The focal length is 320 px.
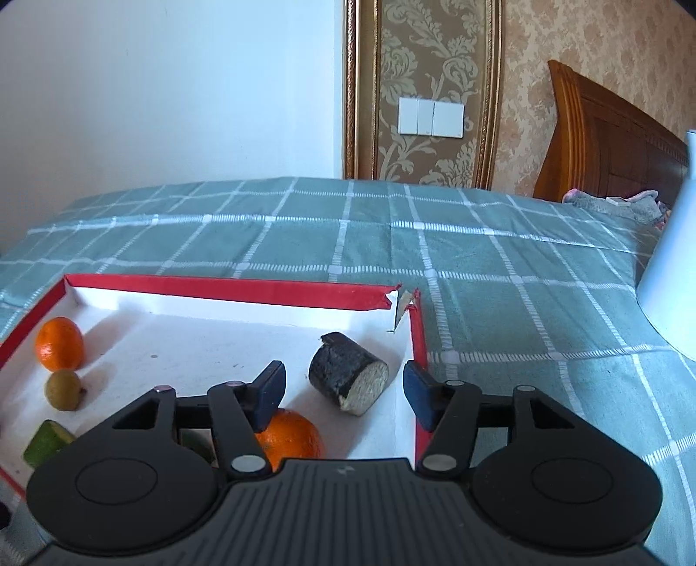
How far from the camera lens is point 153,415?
76 millimetres

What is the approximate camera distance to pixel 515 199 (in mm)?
486

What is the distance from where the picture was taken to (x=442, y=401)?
0.300 feet

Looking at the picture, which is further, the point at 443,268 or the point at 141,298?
the point at 443,268

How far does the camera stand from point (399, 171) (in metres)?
0.75

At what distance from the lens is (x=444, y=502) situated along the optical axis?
1.77 inches

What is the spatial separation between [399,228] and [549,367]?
23.2 centimetres

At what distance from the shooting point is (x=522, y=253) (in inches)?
13.20

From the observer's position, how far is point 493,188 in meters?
0.89

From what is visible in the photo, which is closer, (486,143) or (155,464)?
(155,464)

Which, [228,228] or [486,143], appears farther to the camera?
[486,143]

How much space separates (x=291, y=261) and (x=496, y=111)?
2.435 feet

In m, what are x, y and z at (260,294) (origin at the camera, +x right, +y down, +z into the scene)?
(-0.059, 0.003, 0.224)

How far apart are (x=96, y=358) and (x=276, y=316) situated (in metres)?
0.15

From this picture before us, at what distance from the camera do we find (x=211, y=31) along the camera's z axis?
536mm

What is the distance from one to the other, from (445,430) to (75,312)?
1.080ft

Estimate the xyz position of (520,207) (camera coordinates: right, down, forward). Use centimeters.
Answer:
(28.4, -13.4, 46.1)
